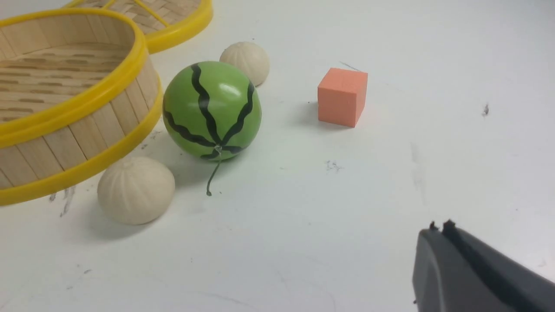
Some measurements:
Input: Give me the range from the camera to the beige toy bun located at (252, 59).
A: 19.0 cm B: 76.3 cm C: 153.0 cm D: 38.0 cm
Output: D: 38.0 cm
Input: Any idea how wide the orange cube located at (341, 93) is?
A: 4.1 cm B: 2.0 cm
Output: A: 4.1 cm
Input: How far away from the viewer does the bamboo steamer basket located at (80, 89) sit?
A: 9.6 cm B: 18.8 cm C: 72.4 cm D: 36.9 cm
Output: D: 36.9 cm
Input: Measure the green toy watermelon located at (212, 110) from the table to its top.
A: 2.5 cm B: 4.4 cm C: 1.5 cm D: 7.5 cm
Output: D: 7.5 cm
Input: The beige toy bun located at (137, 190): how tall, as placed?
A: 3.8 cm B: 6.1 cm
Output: A: 3.8 cm
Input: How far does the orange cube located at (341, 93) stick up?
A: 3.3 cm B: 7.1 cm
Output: A: 3.3 cm
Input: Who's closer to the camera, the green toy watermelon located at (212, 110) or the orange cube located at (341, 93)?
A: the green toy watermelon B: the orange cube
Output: A: the green toy watermelon
